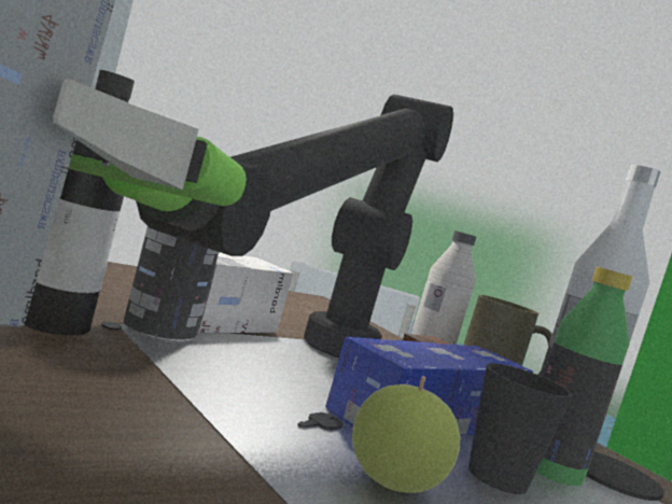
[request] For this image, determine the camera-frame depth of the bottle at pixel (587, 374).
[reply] around 0.494m
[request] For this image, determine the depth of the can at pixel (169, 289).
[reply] around 0.563m
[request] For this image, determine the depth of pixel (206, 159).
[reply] around 0.278m
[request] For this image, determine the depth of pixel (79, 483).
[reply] around 0.310m
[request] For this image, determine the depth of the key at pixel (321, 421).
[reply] around 0.477m
